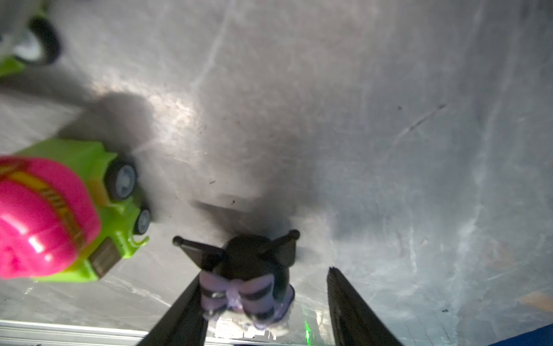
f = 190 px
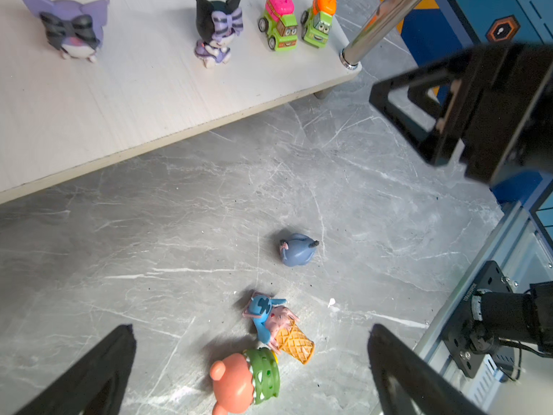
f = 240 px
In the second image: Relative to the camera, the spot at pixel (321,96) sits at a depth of 15.2 inches.
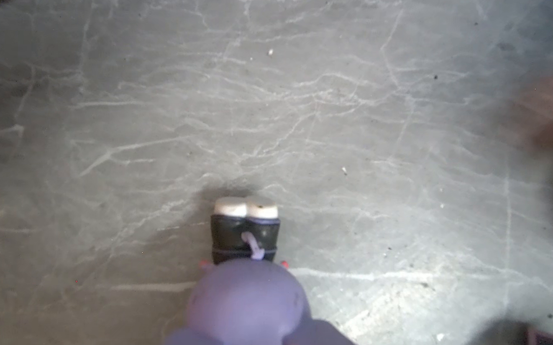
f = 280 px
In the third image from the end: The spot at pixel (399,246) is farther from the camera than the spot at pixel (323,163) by 1.4 inches.
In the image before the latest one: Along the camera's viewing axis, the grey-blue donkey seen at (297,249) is 10.7 inches out.
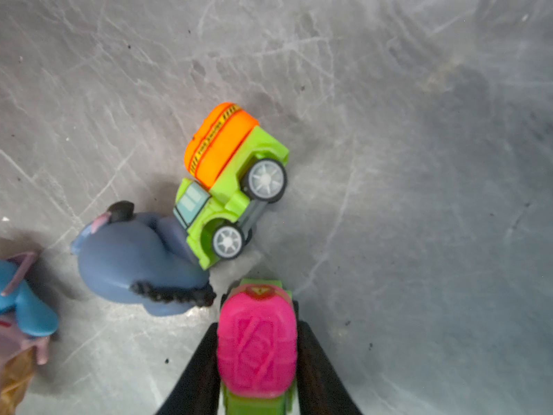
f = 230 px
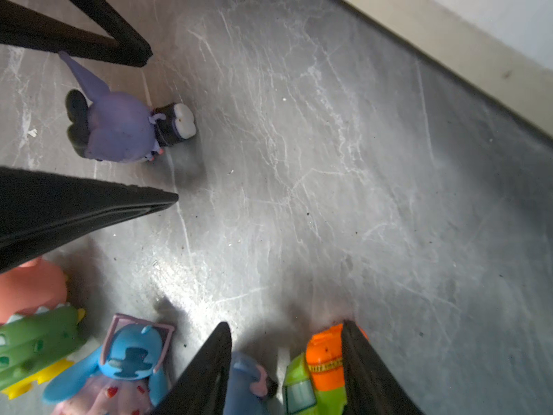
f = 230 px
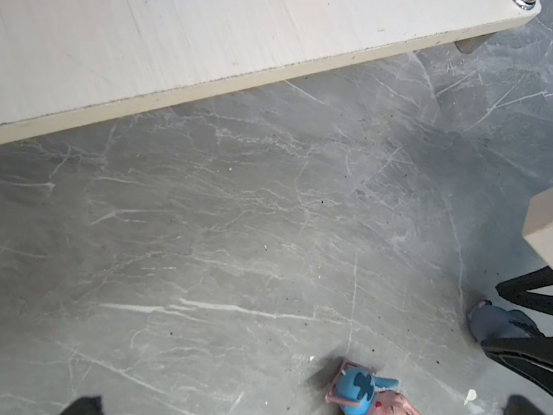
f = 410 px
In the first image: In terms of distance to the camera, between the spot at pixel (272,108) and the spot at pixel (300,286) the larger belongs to the spot at pixel (300,286).
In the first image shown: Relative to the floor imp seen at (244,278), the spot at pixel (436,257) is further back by 1.9 inches.
